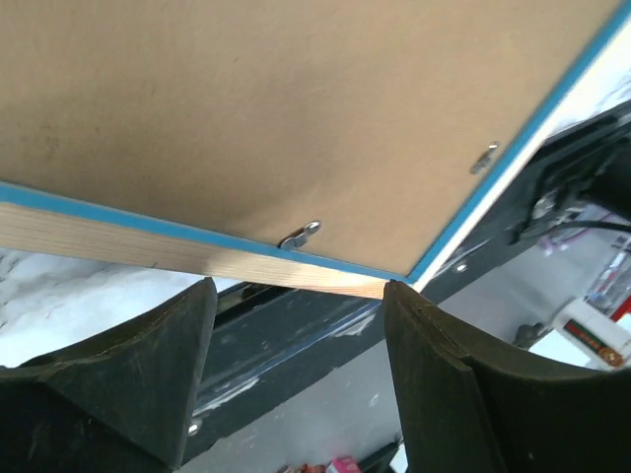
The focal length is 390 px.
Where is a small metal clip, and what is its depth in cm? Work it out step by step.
Position in the image: (297, 240)
Endpoints: (283, 248), (322, 223)
Apparent size = sqrt((322 - 283)^2 + (248 - 223)^2) = 46 px
Physical size: about 2.3 cm
Distance = focal length * physical size / apparent size = 390 * 2.3 / 46 = 19.5 cm
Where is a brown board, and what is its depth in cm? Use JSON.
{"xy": [246, 118], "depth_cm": 13.3}
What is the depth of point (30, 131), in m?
0.101
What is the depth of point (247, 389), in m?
0.258
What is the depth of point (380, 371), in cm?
38.6
